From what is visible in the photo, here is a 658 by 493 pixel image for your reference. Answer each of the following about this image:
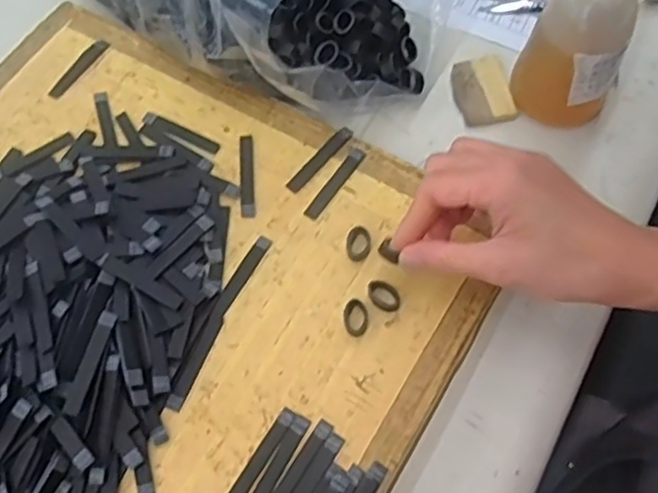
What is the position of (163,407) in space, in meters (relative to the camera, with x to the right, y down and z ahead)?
(-0.095, 0.093, 0.379)

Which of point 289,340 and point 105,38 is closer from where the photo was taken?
point 289,340

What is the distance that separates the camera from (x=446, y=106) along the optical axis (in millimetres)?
481

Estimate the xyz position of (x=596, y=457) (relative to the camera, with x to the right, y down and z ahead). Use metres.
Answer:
(0.188, 0.149, 0.464)

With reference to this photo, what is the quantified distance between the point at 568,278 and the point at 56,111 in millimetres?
359

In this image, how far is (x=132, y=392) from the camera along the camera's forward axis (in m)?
0.370

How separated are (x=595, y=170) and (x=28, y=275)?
0.370 metres

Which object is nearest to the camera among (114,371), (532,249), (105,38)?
(532,249)

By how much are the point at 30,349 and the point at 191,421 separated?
0.098 metres

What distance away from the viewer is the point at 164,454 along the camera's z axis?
0.371 metres

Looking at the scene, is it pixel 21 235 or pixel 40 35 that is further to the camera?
pixel 40 35

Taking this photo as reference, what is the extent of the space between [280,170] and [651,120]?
26.1 centimetres

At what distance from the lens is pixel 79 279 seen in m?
0.390

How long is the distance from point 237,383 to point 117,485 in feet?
0.276

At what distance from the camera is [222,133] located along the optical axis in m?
0.455

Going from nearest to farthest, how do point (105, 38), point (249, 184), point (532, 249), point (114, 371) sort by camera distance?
point (532, 249), point (114, 371), point (249, 184), point (105, 38)

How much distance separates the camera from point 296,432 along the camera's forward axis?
1.220ft

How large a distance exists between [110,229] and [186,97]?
115mm

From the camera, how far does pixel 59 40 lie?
495 mm

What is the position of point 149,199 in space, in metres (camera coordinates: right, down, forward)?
(-0.116, -0.030, 0.425)

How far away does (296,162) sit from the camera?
44.7 cm

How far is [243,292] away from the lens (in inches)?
16.17
